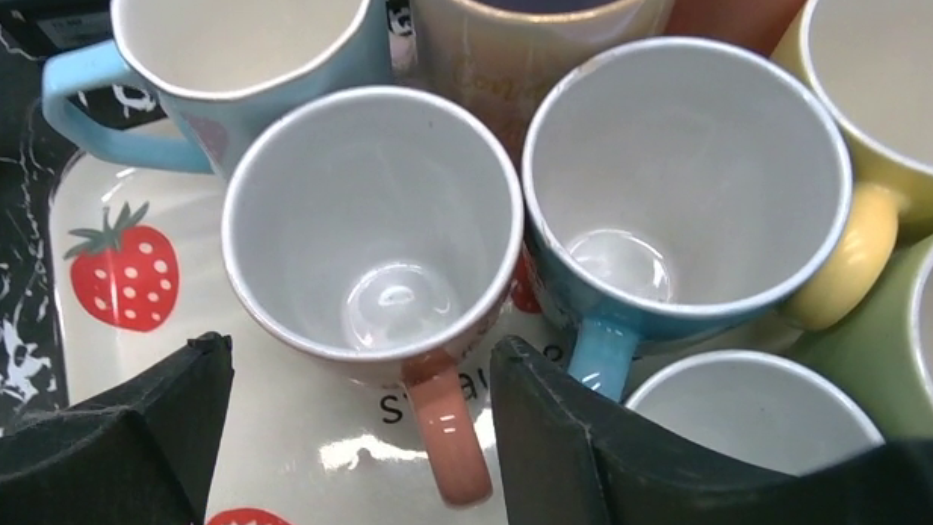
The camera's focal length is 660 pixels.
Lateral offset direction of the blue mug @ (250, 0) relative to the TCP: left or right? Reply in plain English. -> The answer is left.
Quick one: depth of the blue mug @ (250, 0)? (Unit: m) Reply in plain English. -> Its depth is about 0.216 meters.
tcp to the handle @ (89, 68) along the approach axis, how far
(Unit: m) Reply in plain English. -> 0.098 meters in the pointing direction.
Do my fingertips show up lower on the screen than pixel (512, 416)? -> No.
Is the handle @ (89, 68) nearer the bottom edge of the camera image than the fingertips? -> No.
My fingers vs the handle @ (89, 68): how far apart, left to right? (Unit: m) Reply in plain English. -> I'd say 0.085 meters to the left.
